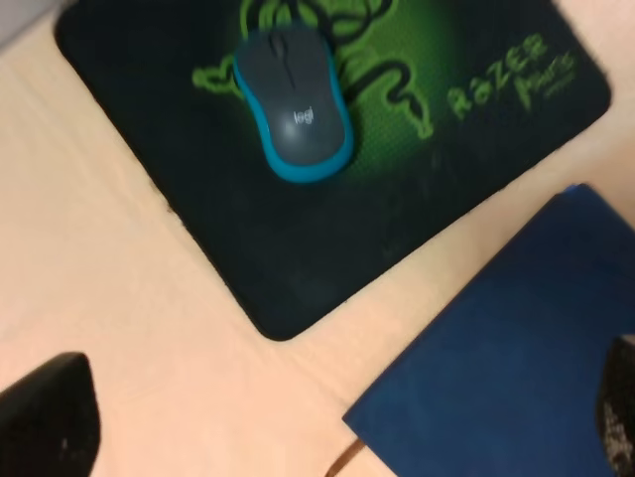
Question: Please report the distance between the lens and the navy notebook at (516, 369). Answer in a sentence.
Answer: From the viewpoint of this photo, the navy notebook at (516, 369) is 14.7 inches away.

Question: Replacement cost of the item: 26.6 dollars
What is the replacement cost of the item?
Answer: The replacement cost is 26.6 dollars.

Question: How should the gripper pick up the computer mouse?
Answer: Grip it gently across its narrower sides and lift it straight up.

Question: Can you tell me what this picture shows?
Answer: A grey and blue Logi mouse sits on a black and green Razer mouse pad, with a flat dark blue item nearby on a pale surface.

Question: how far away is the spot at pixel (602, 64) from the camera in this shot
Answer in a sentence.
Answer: The range from the camera to the spot at pixel (602, 64) is 15.3 inches.

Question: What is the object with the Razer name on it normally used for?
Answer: Giving a mouse a smooth surface

